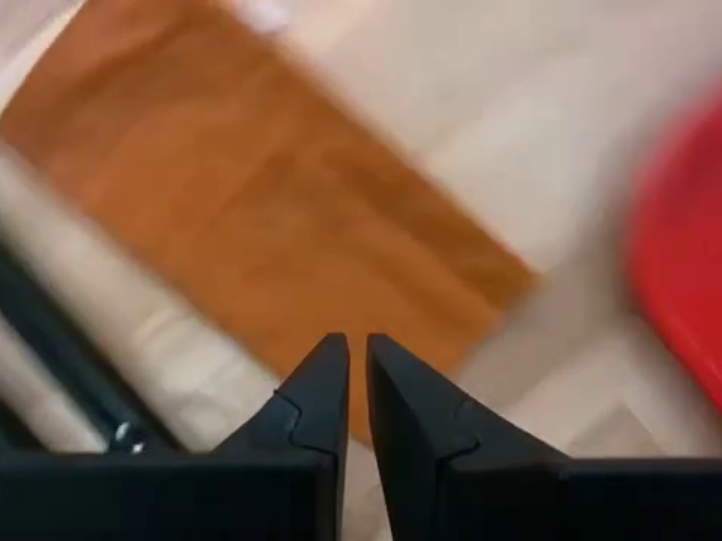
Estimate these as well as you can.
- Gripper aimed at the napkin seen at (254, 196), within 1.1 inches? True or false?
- false
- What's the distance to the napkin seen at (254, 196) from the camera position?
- 8.6 inches
